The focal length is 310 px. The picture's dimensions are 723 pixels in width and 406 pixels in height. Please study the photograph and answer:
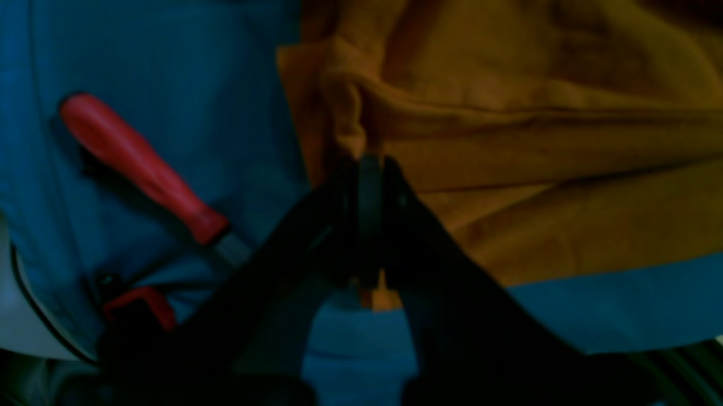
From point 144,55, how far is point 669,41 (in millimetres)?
210

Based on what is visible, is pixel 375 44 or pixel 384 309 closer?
pixel 375 44

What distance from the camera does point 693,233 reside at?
0.135m

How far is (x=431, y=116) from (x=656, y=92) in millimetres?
86

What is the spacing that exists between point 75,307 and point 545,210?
9.16 inches

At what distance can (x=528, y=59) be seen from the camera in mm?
118

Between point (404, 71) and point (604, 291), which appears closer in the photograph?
point (404, 71)

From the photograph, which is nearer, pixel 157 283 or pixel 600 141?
pixel 600 141

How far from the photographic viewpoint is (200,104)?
5.36 inches

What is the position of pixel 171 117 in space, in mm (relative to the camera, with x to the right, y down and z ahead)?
(-89, -41, 138)

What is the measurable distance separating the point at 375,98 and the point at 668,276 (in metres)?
0.159

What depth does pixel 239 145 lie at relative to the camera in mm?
140

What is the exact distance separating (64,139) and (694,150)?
27.2cm

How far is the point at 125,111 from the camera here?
0.454ft

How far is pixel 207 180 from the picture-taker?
0.145 m

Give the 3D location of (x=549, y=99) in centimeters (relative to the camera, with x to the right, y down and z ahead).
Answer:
(7.0, -4.1, 11.7)

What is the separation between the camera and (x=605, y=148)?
0.401 ft

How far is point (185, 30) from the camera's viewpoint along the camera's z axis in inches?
5.06

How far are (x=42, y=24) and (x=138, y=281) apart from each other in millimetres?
124

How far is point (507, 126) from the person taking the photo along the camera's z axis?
121 mm

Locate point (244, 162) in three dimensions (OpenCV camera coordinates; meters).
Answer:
(-0.057, -0.020, 0.142)
